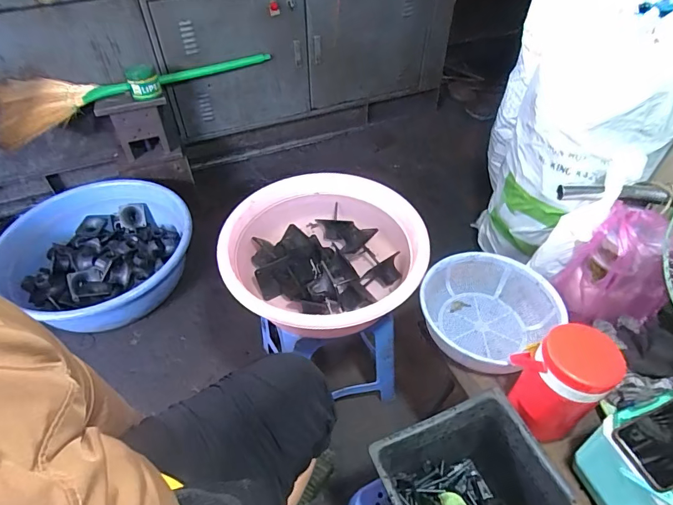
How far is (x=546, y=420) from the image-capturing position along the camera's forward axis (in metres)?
0.694

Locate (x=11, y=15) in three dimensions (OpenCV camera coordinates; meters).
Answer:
(-1.071, -0.781, 1.358)

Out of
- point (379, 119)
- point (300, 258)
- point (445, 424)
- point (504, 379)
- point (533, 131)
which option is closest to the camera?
point (445, 424)

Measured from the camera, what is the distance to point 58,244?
1.539 m

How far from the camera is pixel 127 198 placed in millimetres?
1619

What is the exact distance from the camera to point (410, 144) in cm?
204.3

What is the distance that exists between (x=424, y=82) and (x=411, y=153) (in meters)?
0.362

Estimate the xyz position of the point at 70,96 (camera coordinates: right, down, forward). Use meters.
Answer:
(-0.937, -0.546, 1.454)

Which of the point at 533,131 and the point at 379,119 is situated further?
the point at 379,119

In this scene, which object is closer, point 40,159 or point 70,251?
point 70,251

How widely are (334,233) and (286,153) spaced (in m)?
1.174

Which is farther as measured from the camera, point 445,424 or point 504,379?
point 504,379

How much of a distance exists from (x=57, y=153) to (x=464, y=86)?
2.078 m

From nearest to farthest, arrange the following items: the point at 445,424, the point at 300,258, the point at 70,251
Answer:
1. the point at 445,424
2. the point at 300,258
3. the point at 70,251

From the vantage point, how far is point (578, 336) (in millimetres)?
639

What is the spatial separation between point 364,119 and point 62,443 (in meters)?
1.997

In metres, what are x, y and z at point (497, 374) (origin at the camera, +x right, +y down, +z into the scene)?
(0.302, 0.230, 0.803)

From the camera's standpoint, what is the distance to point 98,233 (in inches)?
63.89

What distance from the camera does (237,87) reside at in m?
1.737

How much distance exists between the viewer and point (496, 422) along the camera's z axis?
74.0cm

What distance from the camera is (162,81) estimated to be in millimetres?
1581

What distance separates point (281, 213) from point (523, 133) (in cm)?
70.0

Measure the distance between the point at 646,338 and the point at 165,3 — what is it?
1700 millimetres
